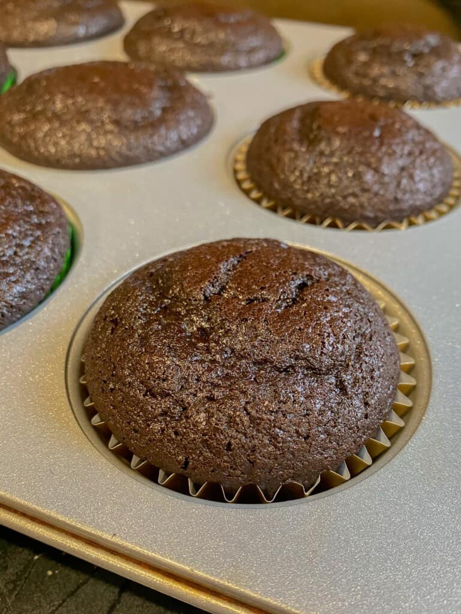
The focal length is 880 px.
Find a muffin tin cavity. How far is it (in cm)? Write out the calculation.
Location: (287, 492)
Opposite edges: (88, 436), (428, 399)
Size in the image = sqrt((428 - 88)^2 + (436 - 399)^2) = 342 px
True size: about 6.7 cm
Depth = focal length * true size / size in the image = 880 * 6.7 / 342 = 17.2 cm
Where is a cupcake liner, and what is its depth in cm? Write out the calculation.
Location: (283, 489)
Opposite edges: (133, 469), (404, 426)
Size in the image = sqrt((404 - 133)^2 + (469 - 426)^2) = 274 px
True size: about 5.3 cm
Depth = focal length * true size / size in the image = 880 * 5.3 / 274 = 17.0 cm
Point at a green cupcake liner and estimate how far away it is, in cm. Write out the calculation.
Location: (66, 261)
Opposite edges: (47, 298), (73, 226)
Size in the image = sqrt((73 - 47)^2 + (298 - 226)^2) = 77 px
True size: about 1.8 cm
Depth = focal length * true size / size in the image = 880 * 1.8 / 77 = 20.6 cm
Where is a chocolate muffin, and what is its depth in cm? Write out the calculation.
Location: (242, 364)
Opposite edges: (85, 357), (398, 369)
Size in the image = sqrt((398 - 85)^2 + (369 - 357)^2) = 313 px
True size: about 5.9 cm
Depth = focal length * true size / size in the image = 880 * 5.9 / 313 = 16.6 cm
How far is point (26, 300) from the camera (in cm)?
19.4
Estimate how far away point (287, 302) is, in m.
0.171
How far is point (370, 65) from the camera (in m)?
0.283
